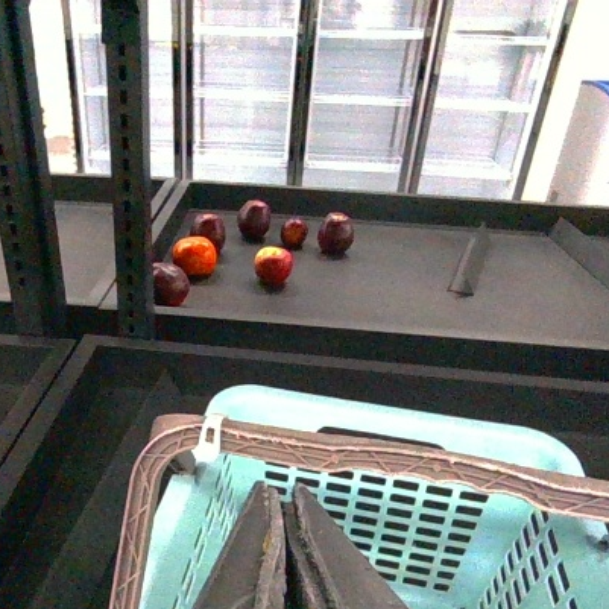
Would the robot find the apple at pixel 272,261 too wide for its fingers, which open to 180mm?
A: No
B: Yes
A: No
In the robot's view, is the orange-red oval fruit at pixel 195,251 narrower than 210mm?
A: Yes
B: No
A: Yes
